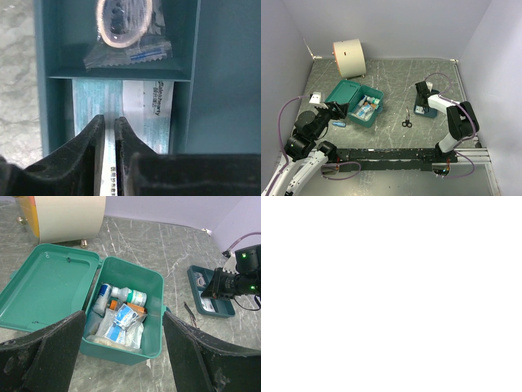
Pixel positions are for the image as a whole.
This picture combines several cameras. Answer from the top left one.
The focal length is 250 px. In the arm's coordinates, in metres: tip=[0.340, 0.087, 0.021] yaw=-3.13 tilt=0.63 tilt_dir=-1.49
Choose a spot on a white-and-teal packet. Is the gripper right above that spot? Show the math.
White-and-teal packet: pixel (148, 111)
Where the gripper would land: (115, 117)
Gap right in the image ~ 0.020 m
Gap up in the image ~ 0.004 m
Image right, in the arm's axes = (cos(yaw), sin(yaw)) = (cos(-3.13), sin(-3.13)) = (-1.000, -0.012)
Image up, in the arm's axes = (-sin(yaw), cos(yaw)) = (0.012, -1.000)
Move = gap right * image right + gap up * image up = 0.020 * (-1.000, -0.012) + 0.004 * (0.012, -1.000) = (-0.020, -0.004) m
New position = tip + move = (0.340, 0.087) + (-0.020, -0.004) = (0.320, 0.083) m
Distance to move = sqrt((-0.020)**2 + (-0.004)**2) = 0.02040 m
Lined up (within 0.02 m)? 0.02040 >= 0.02, so no
